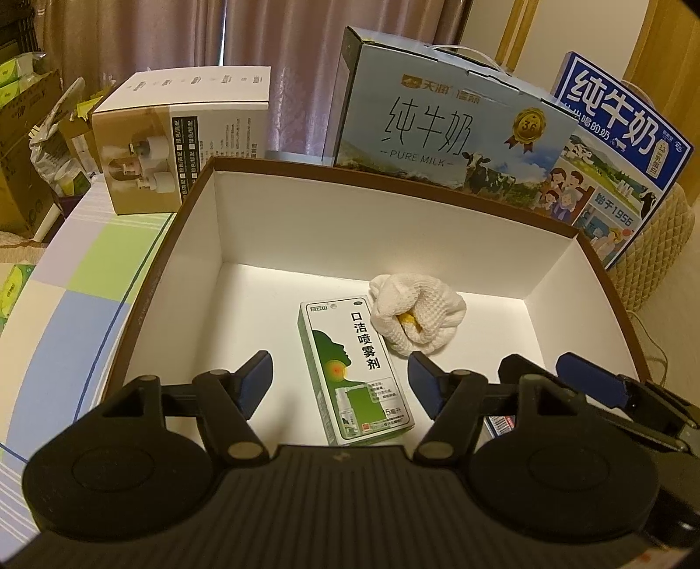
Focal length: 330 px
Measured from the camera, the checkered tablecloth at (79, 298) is 0.239 metres away.
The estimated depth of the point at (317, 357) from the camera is 0.227 metres.
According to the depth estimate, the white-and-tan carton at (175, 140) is 0.263 metres from the camera.
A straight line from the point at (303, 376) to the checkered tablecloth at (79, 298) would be 0.231 metres long.
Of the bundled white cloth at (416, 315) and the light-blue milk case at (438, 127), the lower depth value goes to the bundled white cloth.
